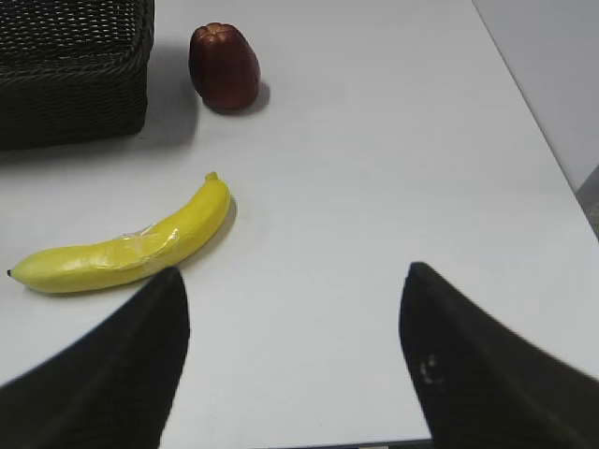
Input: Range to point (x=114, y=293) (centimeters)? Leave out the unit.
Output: 38.5
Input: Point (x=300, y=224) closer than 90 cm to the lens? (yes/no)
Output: yes
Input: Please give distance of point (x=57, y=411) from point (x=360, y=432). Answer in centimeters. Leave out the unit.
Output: 28.6
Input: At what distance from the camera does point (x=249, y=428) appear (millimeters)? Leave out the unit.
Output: 317
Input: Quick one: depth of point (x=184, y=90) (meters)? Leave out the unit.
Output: 0.551
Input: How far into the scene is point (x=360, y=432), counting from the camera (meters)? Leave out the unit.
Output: 0.309
